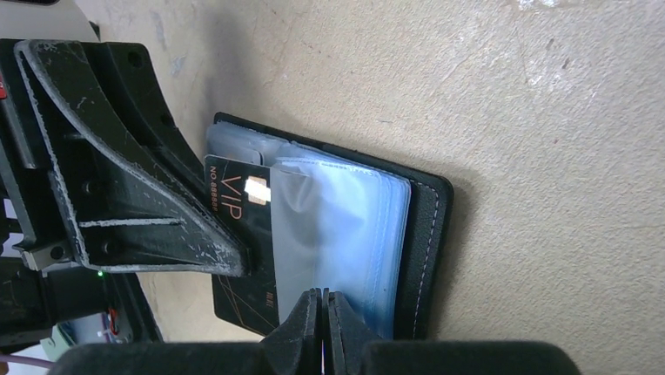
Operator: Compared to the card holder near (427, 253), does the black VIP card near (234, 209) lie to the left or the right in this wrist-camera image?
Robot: left
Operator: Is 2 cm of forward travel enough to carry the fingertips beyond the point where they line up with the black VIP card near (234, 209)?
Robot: nope
